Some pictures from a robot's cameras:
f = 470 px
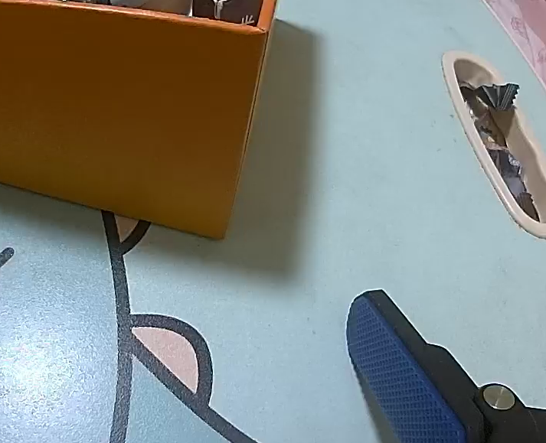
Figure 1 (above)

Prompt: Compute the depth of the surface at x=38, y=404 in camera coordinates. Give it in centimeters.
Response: 10.1 centimetres

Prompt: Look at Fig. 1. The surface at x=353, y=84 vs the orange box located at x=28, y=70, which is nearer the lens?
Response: the orange box located at x=28, y=70

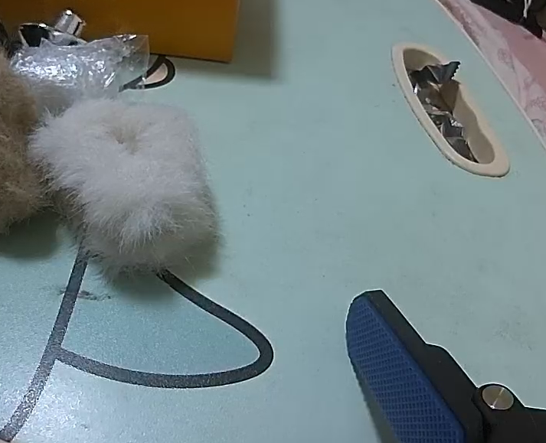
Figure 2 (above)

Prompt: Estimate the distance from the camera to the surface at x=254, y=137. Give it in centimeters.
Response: 17.0 centimetres

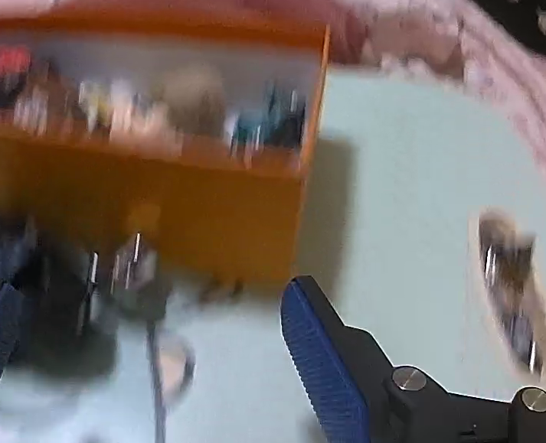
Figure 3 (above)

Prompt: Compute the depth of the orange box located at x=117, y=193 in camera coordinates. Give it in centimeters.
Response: 17.0 centimetres

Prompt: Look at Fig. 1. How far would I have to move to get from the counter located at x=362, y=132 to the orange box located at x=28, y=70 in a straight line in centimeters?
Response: 12.1 centimetres

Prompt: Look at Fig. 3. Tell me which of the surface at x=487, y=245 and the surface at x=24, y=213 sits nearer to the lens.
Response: the surface at x=24, y=213

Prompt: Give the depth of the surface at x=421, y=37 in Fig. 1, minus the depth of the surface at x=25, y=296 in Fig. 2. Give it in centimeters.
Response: 11.6 centimetres

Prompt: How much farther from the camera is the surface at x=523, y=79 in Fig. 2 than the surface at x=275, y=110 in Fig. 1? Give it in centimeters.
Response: 37.1 centimetres

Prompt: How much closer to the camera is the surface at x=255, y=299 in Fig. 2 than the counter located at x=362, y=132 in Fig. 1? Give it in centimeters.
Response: 4.7 centimetres

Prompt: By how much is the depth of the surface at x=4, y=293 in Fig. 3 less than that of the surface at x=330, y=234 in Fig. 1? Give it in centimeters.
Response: 5.5 centimetres

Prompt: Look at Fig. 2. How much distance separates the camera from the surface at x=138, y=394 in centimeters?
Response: 10.2 centimetres

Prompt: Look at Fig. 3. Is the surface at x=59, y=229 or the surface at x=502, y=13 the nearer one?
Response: the surface at x=59, y=229

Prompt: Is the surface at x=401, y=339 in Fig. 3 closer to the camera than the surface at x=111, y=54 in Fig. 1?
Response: no

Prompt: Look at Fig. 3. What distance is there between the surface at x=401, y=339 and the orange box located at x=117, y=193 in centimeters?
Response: 12.7 centimetres

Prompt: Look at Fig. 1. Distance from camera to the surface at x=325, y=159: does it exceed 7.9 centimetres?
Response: yes

